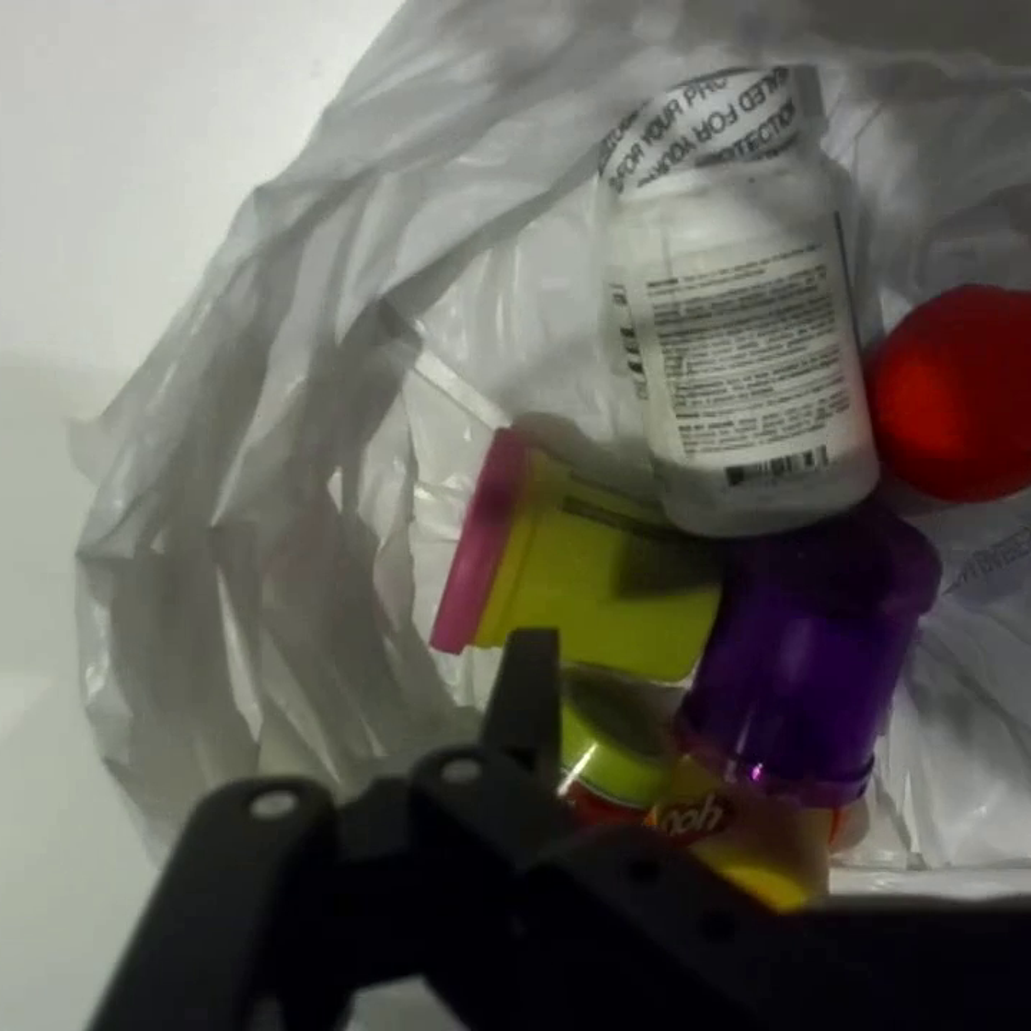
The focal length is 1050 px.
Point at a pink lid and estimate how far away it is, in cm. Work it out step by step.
Location: (506, 463)
Endpoints: (445, 652), (516, 436)
Apparent size = sqrt((516 - 445)**2 + (652 - 436)**2) = 227 px
Real size ~ 4.6 cm
Distance = focal length * real size / apparent size = 1050 * 4.6 / 227 = 21.3 cm
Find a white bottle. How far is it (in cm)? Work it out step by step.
Location: (729, 298)
Endpoints: (705, 167), (770, 532)
Apparent size = sqrt((770 - 705)**2 + (532 - 167)**2) = 371 px
Real size ~ 6.5 cm
Distance = focal length * real size / apparent size = 1050 * 6.5 / 371 = 18.4 cm
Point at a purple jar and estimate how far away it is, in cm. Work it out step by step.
Location: (831, 584)
Endpoints: (719, 615), (899, 673)
Apparent size = sqrt((899 - 719)**2 + (673 - 615)**2) = 189 px
Real size ~ 3.9 cm
Distance = focal length * real size / apparent size = 1050 * 3.9 / 189 = 21.7 cm
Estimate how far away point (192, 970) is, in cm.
8.6
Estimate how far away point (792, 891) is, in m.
0.21
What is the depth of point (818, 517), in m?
0.19
